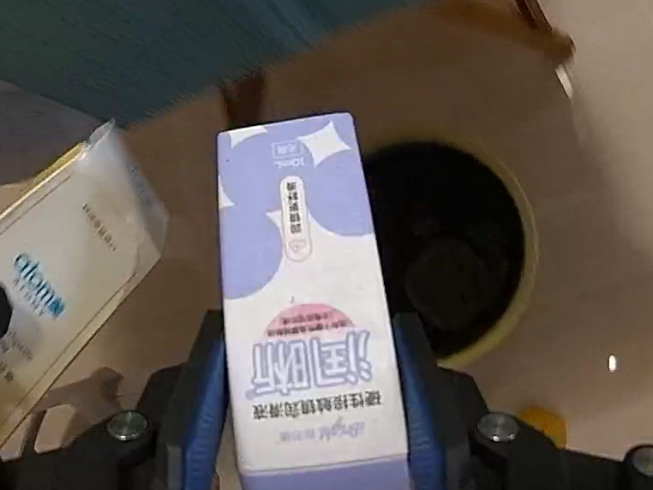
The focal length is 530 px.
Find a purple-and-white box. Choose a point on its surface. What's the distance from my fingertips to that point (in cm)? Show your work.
Where the fingertips would meet: pixel (314, 334), depth ≈ 12.9 cm
Purple-and-white box: pixel (309, 337), depth ≈ 10.5 cm
Forward = object depth − fingertip depth = 10.5 − 12.9 = -2.4 cm
Right of the fingertips ≈ -0.1 cm
Down from the fingertips ≈ -0.6 cm
Distance = √(forward² + right² + down²) = √((-2.4)² + (-0.1)² + (-0.6)²) = 2.5 cm
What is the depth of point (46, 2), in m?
0.164
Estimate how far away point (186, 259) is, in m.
0.876
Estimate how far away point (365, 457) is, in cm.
9.2
